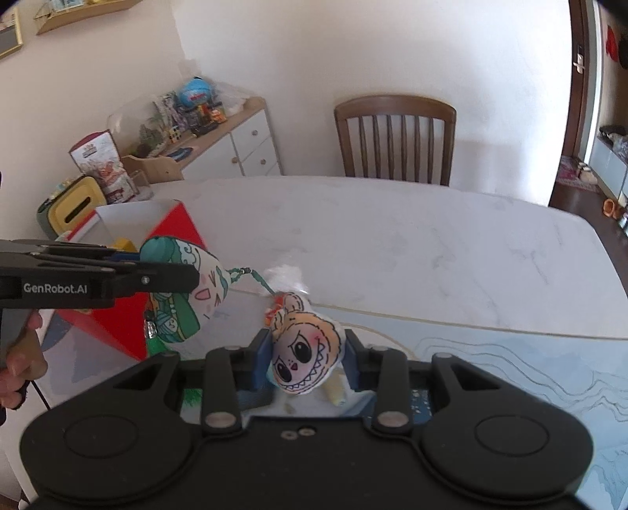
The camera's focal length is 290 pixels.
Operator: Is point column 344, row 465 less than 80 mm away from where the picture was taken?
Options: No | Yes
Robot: Yes
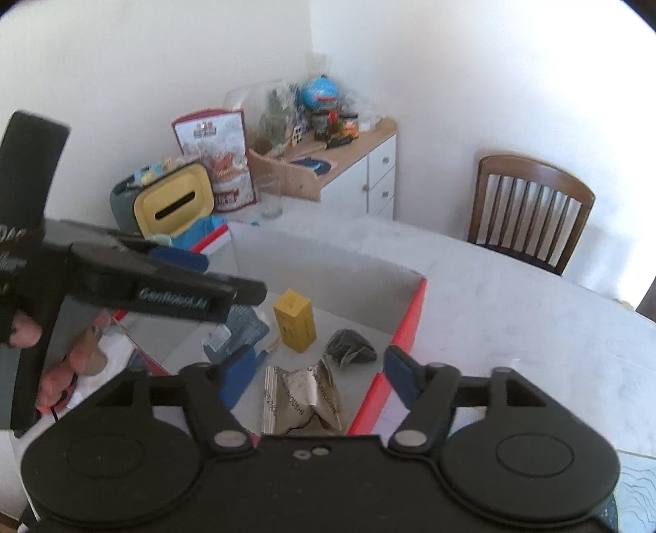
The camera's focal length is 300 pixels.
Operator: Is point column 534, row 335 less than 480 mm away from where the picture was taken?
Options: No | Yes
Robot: Yes
